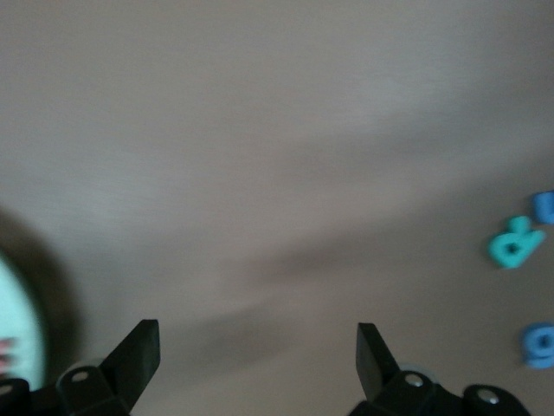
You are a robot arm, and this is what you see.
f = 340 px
camera depth of the point at (380, 402): 9 cm
line length the point at (17, 42) to the point at (58, 224): 12 cm
camera-to-point at (422, 198) distance: 25 cm
sensor-to-point at (58, 224) distance: 23 cm
range the point at (99, 120) to the point at (0, 128): 7 cm
